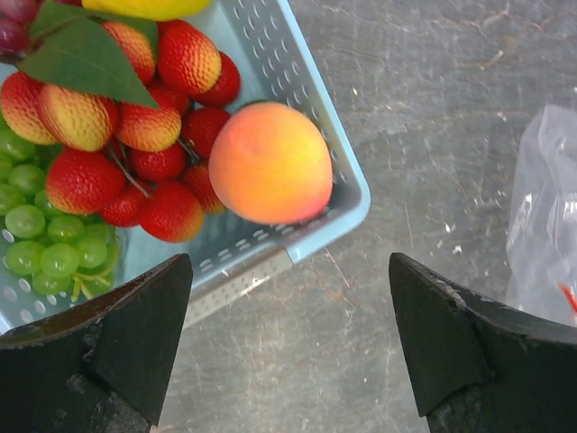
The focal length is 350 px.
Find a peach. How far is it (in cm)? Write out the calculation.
Position in the image: (270, 162)
Opposite edges: (208, 163), (331, 163)
Apparent size = 331 - 208 = 123 px
True size ≈ 7.3 cm
Distance = focal length · true size / apparent size = 350 · 7.3 / 123 = 20.8 cm
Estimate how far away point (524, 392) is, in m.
0.063
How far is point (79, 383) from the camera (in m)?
0.071
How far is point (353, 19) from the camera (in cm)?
30.0
